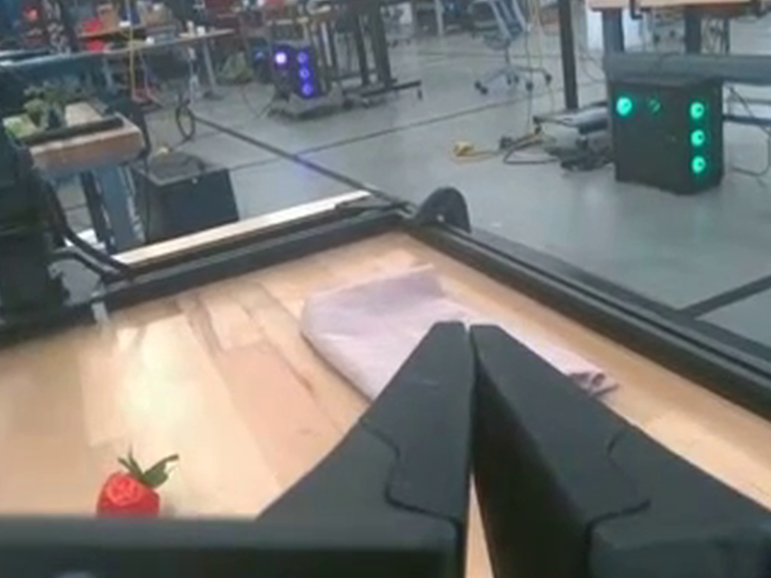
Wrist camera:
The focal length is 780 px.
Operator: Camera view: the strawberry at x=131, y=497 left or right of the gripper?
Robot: left
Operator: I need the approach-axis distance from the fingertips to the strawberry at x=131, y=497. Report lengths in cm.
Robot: 24.0 cm
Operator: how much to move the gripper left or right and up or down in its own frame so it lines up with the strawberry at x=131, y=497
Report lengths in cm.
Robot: left: 14.5 cm, down: 21.0 cm
